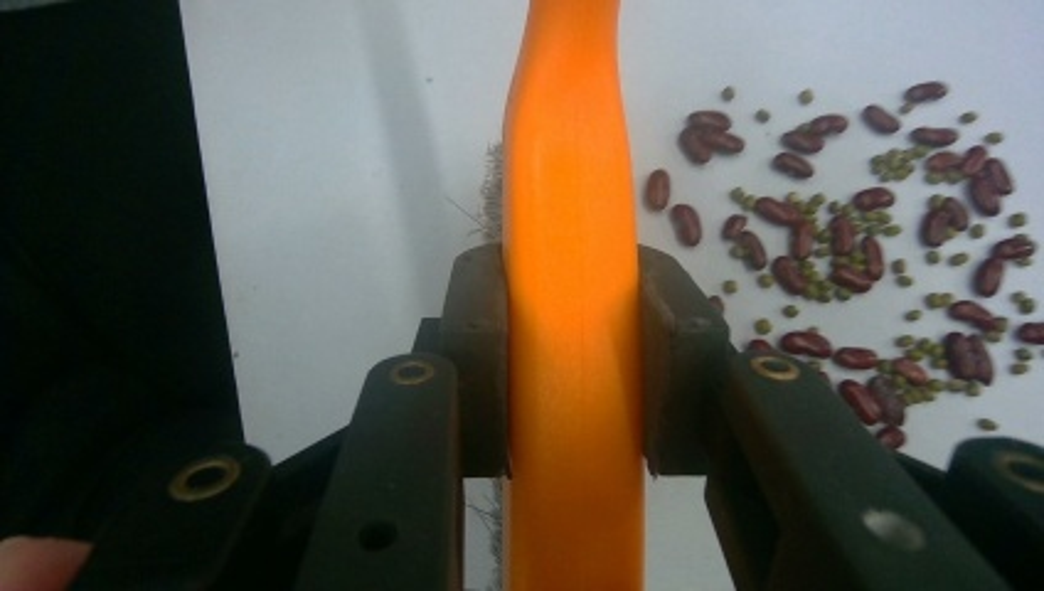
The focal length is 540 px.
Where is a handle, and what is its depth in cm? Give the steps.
Location: (572, 306)
Opposite edges: (509, 296), (639, 294)
Apparent span = √((639 − 509)² + (296 − 294)²) = 130 px
Actual span ≈ 2.2 cm
Depth = focal length × actual span ÷ apparent span = 540 × 2.2 ÷ 130 = 9.1 cm
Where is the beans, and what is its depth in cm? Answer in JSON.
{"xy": [877, 254], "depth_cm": 19.2}
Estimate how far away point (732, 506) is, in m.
0.072
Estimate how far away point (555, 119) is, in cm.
8.2
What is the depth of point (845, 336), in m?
0.187
